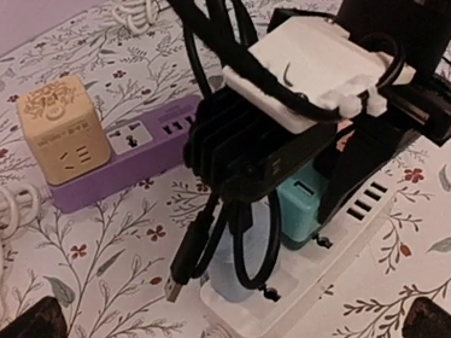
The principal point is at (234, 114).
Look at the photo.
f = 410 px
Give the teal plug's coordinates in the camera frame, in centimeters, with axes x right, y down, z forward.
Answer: (3.7, 4.3, 22.1)
